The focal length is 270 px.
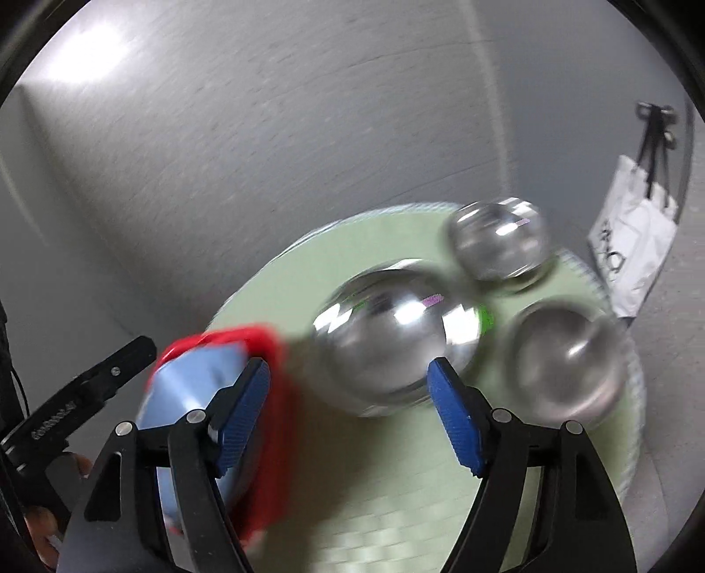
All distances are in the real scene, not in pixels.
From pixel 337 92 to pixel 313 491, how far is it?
1.02m

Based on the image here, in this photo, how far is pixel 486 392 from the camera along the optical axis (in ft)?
0.66

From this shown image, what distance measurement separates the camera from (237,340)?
0.811 ft

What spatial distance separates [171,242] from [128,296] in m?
0.35

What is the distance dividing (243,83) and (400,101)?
55.3 centimetres

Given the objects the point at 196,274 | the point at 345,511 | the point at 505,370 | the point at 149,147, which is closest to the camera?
the point at 345,511

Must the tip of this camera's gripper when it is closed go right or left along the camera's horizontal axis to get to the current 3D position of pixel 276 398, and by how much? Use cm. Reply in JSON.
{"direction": "left", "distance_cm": 6.0}

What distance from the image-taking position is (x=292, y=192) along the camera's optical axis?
96.4cm

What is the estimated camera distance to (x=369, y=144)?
89.7cm

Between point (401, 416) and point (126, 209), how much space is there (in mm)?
1205

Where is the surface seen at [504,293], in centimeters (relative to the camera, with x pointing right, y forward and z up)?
(16.4, 25.3, 0.1)

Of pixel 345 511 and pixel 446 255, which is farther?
pixel 446 255

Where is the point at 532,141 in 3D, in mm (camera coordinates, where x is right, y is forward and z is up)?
(747, 783, 620)

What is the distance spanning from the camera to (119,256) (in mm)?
914

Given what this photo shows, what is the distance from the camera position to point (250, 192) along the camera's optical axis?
0.92 m

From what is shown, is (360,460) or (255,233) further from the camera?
(255,233)

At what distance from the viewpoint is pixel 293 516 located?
182 mm

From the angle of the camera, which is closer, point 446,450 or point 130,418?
point 446,450

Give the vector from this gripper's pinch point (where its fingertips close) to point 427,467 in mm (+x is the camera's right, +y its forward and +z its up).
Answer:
(62, 51, -102)

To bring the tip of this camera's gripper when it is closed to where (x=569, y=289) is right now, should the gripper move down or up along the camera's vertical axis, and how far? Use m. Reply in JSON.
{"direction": "up", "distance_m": 0.042}

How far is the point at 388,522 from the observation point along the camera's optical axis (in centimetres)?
15.8

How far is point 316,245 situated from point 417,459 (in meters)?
0.34

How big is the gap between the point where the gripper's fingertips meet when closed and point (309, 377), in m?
0.16

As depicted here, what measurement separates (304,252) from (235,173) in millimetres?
659

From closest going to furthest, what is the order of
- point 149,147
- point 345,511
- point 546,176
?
point 345,511, point 149,147, point 546,176

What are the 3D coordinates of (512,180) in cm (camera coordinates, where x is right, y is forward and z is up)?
(79.3, 105.9, 55.3)

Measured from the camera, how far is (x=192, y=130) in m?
0.70
